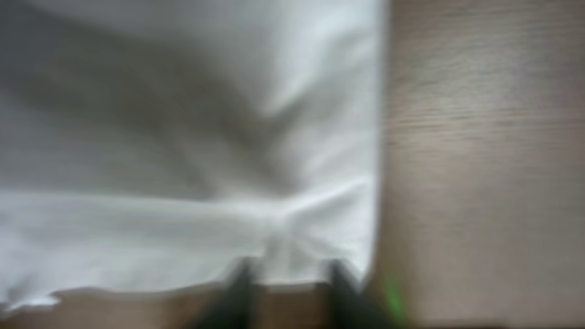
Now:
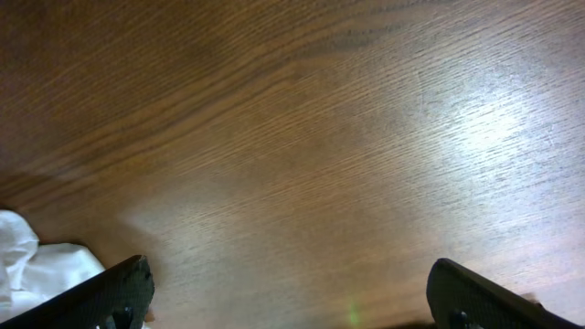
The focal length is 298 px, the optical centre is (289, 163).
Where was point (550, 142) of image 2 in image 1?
out of view
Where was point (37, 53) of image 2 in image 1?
out of view
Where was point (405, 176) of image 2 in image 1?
out of view
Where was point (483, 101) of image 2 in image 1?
out of view
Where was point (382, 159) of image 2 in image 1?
out of view
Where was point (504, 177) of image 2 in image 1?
out of view
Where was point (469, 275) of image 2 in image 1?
on the gripper
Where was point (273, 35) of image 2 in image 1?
out of view
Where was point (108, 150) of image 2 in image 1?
out of view
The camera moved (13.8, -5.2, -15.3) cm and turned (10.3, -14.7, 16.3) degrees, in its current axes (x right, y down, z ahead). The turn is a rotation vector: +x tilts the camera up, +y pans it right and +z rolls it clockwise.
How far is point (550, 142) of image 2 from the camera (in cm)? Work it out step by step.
Same point in image 1: out of view, so can't triangulate
Depth by eye: about 20.3 cm
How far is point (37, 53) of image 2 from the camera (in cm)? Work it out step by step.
Same point in image 1: out of view, so can't triangulate
Depth by eye: about 18.2 cm
